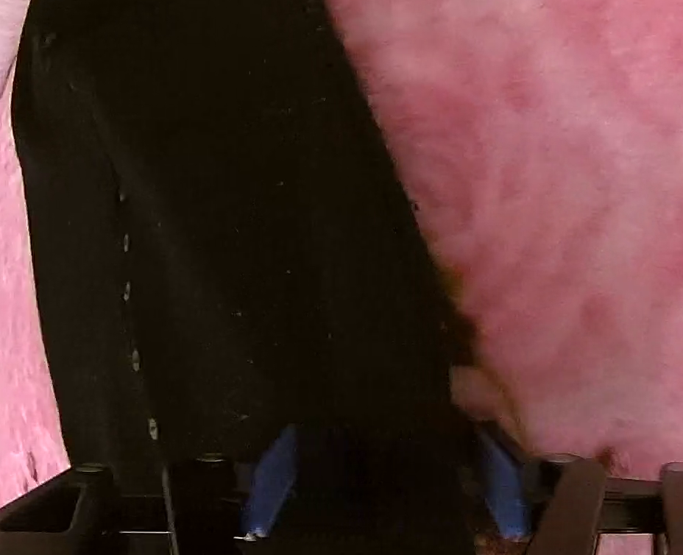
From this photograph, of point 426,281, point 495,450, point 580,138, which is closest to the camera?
point 495,450

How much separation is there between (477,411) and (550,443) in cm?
2.5

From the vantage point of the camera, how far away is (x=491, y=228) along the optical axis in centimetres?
15.6

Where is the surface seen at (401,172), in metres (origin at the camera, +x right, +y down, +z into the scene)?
(0.020, -0.035, 0.179)

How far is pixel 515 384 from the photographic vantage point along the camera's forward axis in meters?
0.149

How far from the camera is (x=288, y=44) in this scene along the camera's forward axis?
0.198 metres

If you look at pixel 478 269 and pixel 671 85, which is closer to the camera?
pixel 671 85

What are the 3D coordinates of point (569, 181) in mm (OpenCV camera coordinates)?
(62, -27, 139)

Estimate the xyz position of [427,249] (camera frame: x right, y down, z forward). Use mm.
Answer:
(27, -9, 169)

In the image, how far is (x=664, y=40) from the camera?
0.382 ft

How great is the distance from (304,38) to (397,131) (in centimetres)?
5.5

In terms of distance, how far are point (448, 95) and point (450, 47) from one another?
0.058ft

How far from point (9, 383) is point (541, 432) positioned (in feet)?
2.683

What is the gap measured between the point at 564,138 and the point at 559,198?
0.017 meters

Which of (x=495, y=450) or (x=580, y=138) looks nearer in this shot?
(x=495, y=450)

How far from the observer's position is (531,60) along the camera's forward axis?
0.483 feet

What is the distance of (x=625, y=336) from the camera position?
126 millimetres

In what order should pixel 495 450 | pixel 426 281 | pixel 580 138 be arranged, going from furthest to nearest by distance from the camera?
pixel 426 281 → pixel 580 138 → pixel 495 450

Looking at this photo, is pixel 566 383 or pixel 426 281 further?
pixel 426 281

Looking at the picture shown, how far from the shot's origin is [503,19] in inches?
6.05

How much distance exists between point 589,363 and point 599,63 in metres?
0.083

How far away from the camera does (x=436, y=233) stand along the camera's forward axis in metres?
0.169

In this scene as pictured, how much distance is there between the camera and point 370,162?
17.8 cm
